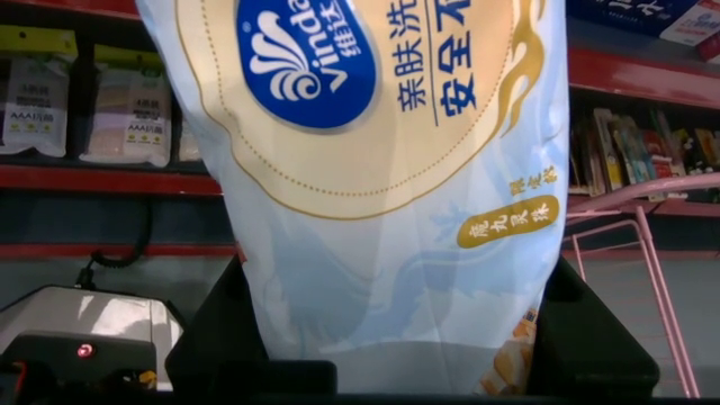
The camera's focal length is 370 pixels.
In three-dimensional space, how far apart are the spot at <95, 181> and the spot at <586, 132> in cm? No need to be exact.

109 cm

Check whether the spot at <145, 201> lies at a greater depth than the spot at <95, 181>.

yes

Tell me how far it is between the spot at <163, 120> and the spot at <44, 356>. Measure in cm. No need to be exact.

60 cm

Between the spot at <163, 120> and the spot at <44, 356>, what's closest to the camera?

the spot at <163, 120>

